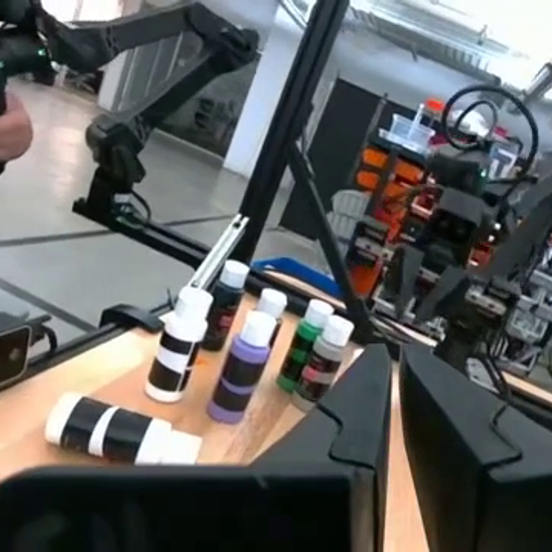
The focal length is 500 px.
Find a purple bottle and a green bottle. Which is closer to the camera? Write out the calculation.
Purple bottle: at (247, 354), depth ≈ 41.8 cm
Green bottle: at (319, 312), depth ≈ 51.4 cm
Compare the depths: 41.8 < 51.4
Closer: purple bottle
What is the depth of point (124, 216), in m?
0.806
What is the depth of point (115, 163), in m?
0.766
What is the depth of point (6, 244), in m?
2.415
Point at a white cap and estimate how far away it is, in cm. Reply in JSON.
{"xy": [235, 275], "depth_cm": 52.6}
